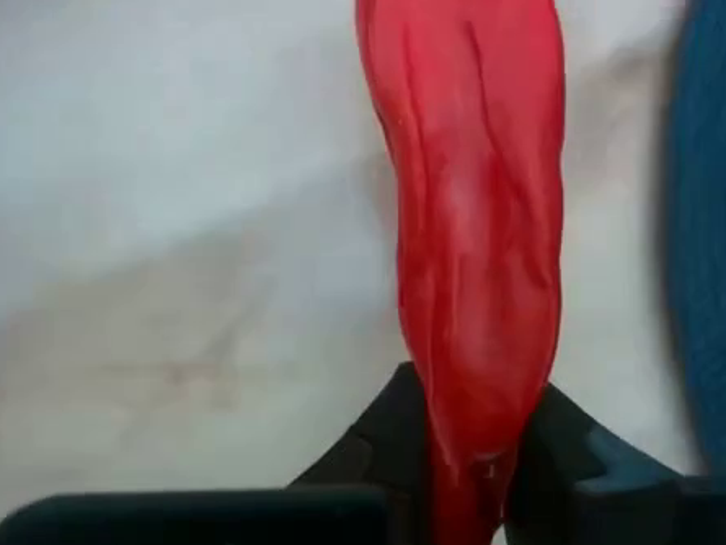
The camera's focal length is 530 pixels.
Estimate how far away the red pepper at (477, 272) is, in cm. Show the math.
Physical span ≈ 2.6 cm
Endpoints: (398, 283), (558, 261)
Apparent span = √((558 − 398)² + (283 − 261)²) = 162 px
Depth = focal length × physical span ÷ apparent span = 530 × 2.6 ÷ 162 = 8.5 cm
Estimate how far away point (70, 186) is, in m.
0.129
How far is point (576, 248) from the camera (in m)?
0.135
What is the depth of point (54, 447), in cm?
12.4
